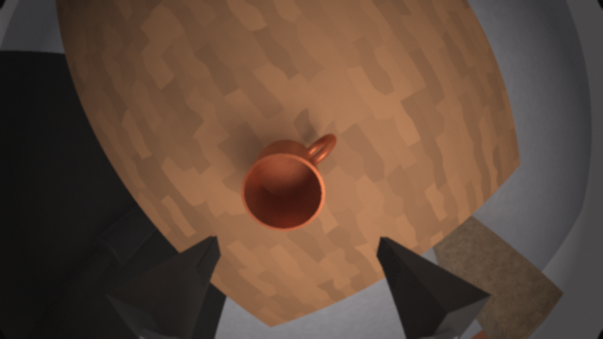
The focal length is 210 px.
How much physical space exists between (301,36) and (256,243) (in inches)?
12.38

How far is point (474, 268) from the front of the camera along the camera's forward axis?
0.798 metres

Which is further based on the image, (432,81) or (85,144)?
(85,144)

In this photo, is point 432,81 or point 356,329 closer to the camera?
point 432,81

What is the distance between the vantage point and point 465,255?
0.903m

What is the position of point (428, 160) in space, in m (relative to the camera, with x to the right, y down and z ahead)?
(0.200, -0.014, 0.294)

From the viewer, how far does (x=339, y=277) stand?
354mm

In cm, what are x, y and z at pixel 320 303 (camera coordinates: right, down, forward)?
(4.0, 27.7, 37.5)

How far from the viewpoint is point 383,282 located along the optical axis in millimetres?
1271

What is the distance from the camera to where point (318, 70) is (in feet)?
0.832

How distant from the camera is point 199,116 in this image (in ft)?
0.867

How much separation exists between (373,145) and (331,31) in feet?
0.551

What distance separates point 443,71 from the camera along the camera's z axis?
25.3cm

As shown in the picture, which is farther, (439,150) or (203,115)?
(439,150)

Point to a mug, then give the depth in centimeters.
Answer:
(286,184), 29.2 centimeters

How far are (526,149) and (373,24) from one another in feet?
6.289

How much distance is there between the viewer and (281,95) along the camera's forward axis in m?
0.262

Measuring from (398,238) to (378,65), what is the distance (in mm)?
284
